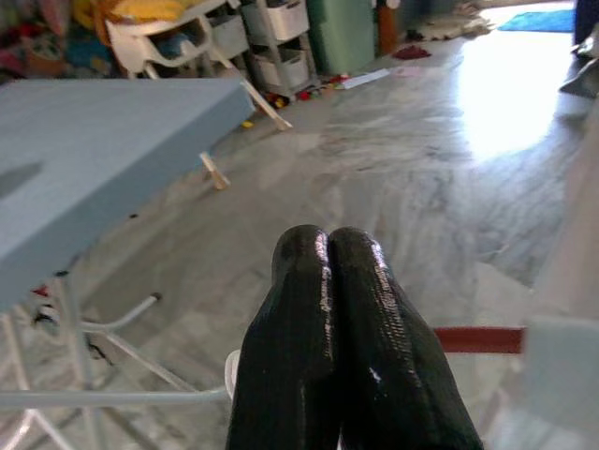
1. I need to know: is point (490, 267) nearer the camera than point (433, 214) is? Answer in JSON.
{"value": true}
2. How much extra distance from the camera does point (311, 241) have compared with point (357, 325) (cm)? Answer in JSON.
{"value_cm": 2.0}
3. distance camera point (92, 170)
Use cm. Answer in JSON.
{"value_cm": 40.6}
